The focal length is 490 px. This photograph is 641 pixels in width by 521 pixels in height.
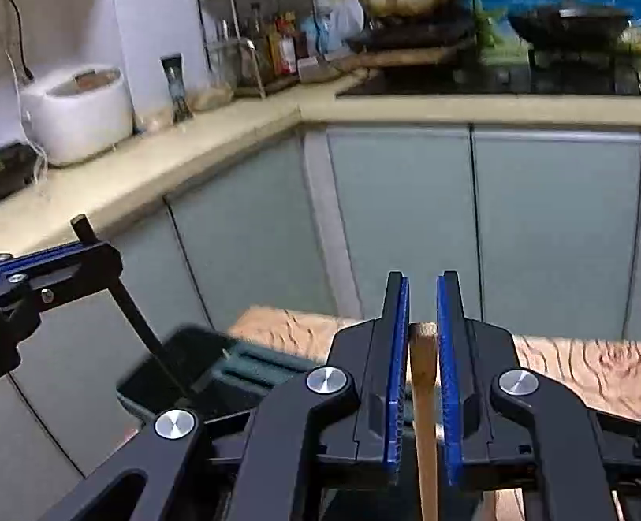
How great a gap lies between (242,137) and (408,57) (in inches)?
16.84

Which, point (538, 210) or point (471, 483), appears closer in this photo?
point (471, 483)

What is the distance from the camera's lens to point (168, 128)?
1.203 meters

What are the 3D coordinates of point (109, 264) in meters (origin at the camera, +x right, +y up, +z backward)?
(-0.090, -0.005, -0.193)

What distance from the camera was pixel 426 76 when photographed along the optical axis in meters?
1.171

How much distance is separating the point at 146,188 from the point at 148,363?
602 mm

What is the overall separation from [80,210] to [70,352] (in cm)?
23.8

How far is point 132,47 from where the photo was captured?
1142 millimetres

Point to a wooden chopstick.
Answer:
[424,442]

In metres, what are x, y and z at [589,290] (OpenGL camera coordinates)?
(0.608, -0.089, -0.998)

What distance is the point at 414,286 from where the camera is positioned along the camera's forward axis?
1266 millimetres

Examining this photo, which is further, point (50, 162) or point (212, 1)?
point (212, 1)

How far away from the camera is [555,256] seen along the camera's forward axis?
1001 millimetres

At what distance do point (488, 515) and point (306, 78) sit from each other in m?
1.359

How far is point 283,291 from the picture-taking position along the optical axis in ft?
4.072

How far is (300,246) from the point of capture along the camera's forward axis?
1.281 meters

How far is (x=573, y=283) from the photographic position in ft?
3.320

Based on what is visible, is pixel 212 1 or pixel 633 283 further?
pixel 212 1
